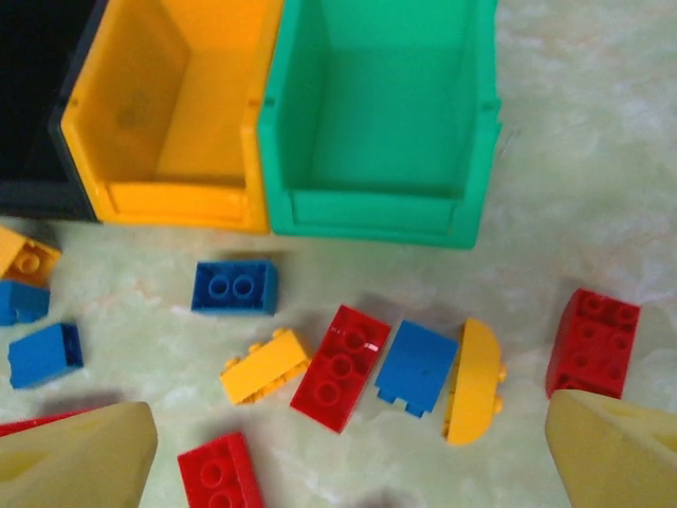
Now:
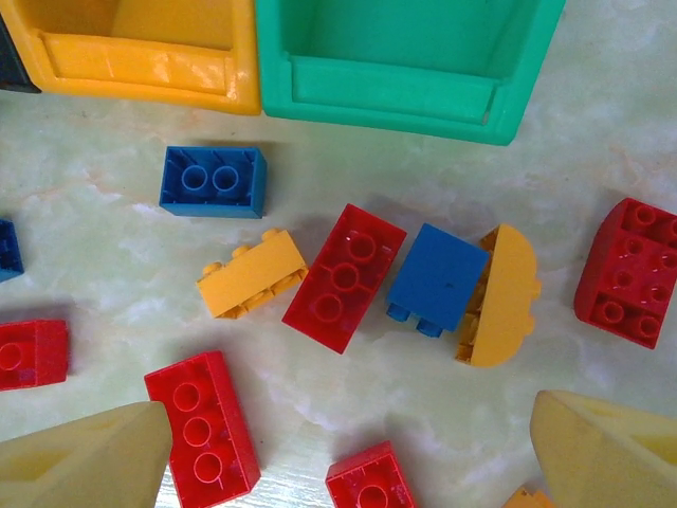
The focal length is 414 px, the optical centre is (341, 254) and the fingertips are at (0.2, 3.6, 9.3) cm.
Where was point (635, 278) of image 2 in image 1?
[590, 360]
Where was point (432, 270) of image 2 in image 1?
[410, 360]
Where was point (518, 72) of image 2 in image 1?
[468, 194]
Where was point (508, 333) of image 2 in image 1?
[478, 414]
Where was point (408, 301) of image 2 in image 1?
[393, 386]
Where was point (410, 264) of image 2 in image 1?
[392, 355]
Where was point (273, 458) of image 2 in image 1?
out of view
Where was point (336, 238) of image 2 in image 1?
[333, 333]
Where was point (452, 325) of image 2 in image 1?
[430, 407]
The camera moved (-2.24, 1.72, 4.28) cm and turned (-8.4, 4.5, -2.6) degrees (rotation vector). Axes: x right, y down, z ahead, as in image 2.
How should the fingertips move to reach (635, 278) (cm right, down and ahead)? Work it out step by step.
Same point in image 1: (590, 360)
Lens distortion: small
Without the rotation = (590, 360) rotated by (8.4, -4.5, 2.6) degrees = (538, 304)
Parallax in x = 538 - 635 = -97 px
Pixels from centre = 538 - 341 = 197 px
Depth = (focal length × move right - pixels from centre × move ahead) / parallax = (414 × (-2.24) - 197 × 4.28) / (-97) = (-927.36 - 843.16) / (-97) = -1770.52 / (-97) = 18.3 cm
Right of the camera ≈ 13.2 cm
Down from the camera ≈ 1.1 cm
From the fingertips = (right, down, depth) - fingertips = (13.2, 1.1, 18.3) - (0.2, 3.6, 9.3) = (13.0, -2.5, 9.0) cm
Would the fingertips close on that exact spot? no
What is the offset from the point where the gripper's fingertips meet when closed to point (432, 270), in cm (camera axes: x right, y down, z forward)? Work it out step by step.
Same point in image 1: (410, 360)
Lens distortion: small
Without the rotation = (410, 360) rotated by (8.4, -4.5, 2.6) degrees = (372, 299)
Parallax in x = 372 - 432 = -60 px
Pixels from centre = 372 - 341 = 31 px
Depth = (focal length × move right - pixels from centre × move ahead) / parallax = (414 × (-2.24) - 31 × 4.28) / (-60) = (-927.36 - 132.68) / (-60) = -1060.04 / (-60) = 17.7 cm
Right of the camera = (x - centre x) × depth / focal length = (432 - 341) × 17.7 / 414 = 3.9 cm
Down from the camera = (y - centre y) × depth / focal length = (270 - 254) × 17.7 / 414 = 0.7 cm
From the fingertips = (right, down, depth) - fingertips = (3.9, 0.7, 17.7) - (0.2, 3.6, 9.3) = (3.7, -2.9, 8.4) cm
Would the fingertips close on that exact spot? no
